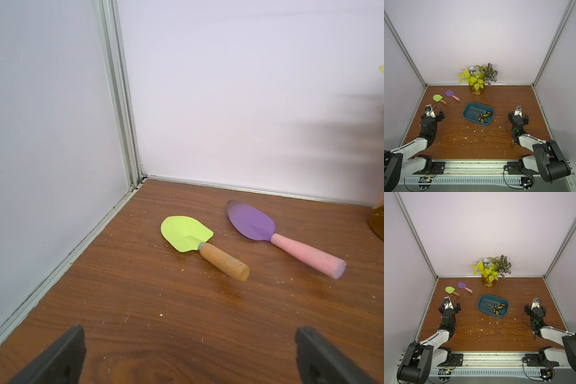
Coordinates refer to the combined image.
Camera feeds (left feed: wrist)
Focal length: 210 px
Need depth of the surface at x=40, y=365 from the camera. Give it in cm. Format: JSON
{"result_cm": 6.6}
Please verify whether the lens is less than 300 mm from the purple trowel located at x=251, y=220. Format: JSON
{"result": false}
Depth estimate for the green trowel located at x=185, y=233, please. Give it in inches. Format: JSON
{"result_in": 14.6}
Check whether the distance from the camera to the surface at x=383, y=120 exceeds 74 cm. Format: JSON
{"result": false}
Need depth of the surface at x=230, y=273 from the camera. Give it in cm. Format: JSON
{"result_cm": 27.4}
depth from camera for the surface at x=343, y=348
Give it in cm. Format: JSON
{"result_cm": 22.5}
